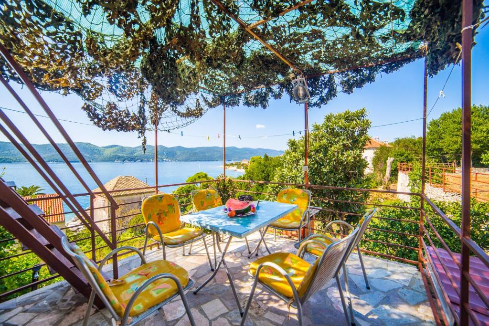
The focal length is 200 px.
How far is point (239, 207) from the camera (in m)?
2.268
